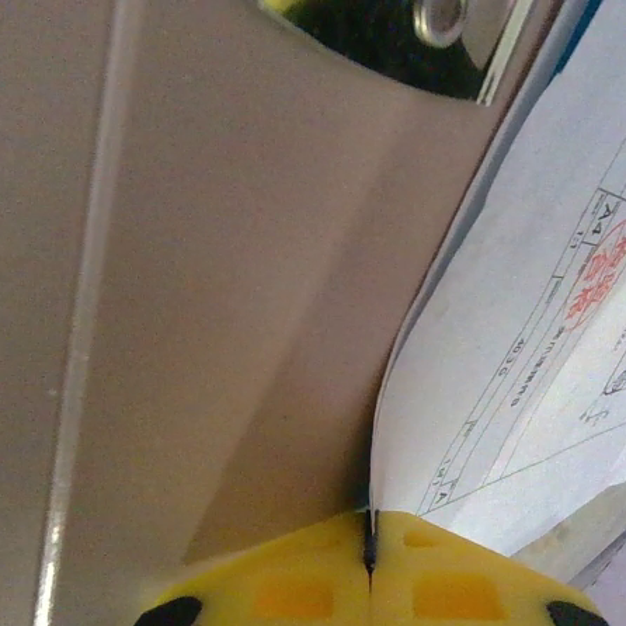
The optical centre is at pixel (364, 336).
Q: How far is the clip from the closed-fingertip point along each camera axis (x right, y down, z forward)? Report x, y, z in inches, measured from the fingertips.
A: (0.3, -2.3, -1.7)
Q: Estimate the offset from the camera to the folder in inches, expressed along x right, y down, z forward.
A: (-0.6, -0.2, 1.8)
